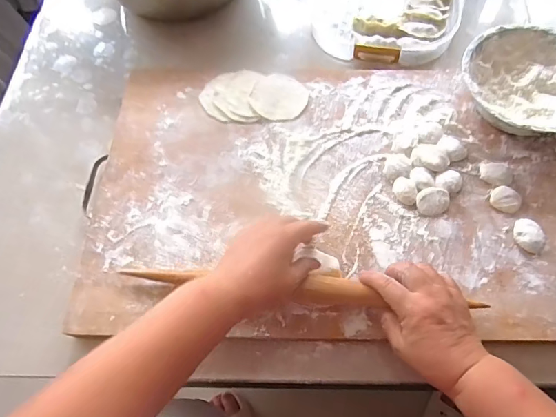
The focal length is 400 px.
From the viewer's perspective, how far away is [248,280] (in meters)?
0.332

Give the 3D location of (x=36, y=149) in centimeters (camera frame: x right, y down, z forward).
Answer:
(-31.2, -7.5, 56.6)

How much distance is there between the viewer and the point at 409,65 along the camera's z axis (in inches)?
22.23

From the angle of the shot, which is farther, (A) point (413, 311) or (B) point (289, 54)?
(B) point (289, 54)

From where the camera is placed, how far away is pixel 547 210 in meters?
0.429

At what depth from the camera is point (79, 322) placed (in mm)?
431

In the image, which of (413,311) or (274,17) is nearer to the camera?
(413,311)

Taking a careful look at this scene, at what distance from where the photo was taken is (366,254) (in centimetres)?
43.1

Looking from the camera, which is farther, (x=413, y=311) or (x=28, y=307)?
(x=28, y=307)

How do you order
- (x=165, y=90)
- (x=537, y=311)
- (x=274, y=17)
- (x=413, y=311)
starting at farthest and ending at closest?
1. (x=274, y=17)
2. (x=165, y=90)
3. (x=537, y=311)
4. (x=413, y=311)

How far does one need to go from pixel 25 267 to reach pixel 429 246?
45.6 centimetres

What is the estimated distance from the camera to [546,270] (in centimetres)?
39.8

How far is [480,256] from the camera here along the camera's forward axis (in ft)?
1.359

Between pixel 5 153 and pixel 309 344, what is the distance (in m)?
0.461

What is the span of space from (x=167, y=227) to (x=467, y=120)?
0.386 meters

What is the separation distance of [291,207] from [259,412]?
53.4cm

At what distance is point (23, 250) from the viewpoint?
1.633 ft

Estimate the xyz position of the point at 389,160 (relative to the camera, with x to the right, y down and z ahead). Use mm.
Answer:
(135, -57, 478)

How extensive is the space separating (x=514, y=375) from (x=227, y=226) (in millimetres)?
316

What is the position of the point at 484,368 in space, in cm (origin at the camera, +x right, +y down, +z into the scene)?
(17.0, 13.2, 31.1)

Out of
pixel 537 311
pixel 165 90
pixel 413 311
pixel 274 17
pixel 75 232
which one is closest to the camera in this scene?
pixel 413 311

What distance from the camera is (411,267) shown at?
1.195 feet
